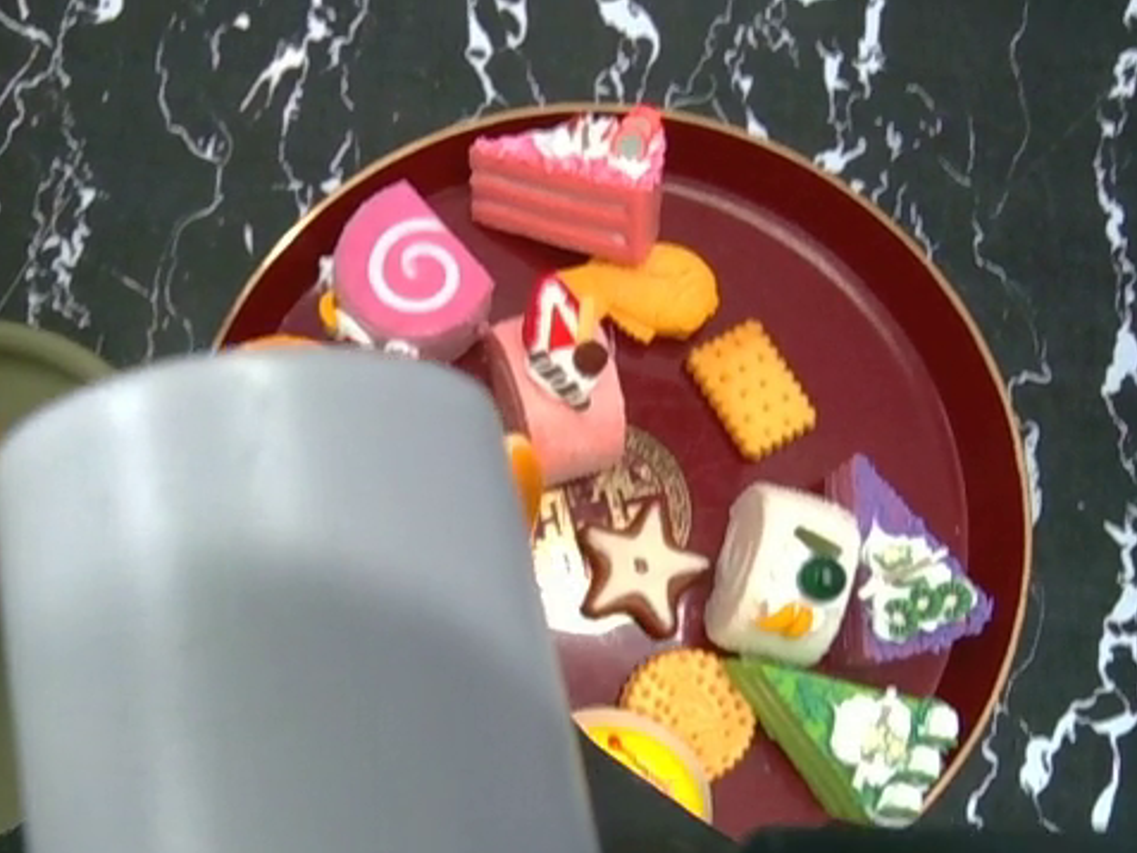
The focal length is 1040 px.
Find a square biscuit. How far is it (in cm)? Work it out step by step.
Location: (742, 372)
Edge pixels: (717, 336), (784, 443)
Apparent size = √((784 − 717)² + (443 − 336)²) = 126 px
Actual size ≈ 4.7 cm
Depth = focal length × actual size ÷ apparent size = 1040 × 4.7 ÷ 126 = 38.8 cm
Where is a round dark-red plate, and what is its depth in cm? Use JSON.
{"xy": [825, 275], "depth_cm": 40.2}
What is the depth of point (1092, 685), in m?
0.383
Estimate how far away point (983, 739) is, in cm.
37.9
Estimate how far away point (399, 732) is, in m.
0.068
